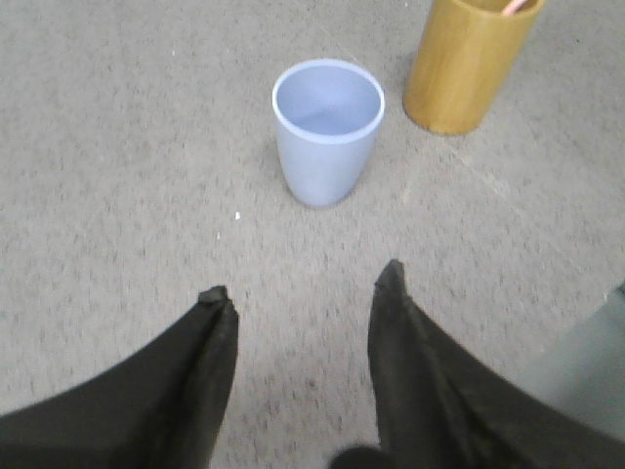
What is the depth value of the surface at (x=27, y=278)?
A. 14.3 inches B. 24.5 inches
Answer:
A
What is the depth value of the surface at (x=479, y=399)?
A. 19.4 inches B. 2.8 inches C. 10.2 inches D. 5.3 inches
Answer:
B
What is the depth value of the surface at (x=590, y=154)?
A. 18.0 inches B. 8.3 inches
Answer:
A
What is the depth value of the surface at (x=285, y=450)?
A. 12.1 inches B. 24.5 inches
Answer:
A
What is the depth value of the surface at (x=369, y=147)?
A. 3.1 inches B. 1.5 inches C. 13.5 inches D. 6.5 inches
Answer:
C
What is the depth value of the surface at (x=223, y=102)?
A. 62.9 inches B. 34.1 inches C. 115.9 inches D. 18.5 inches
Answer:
D
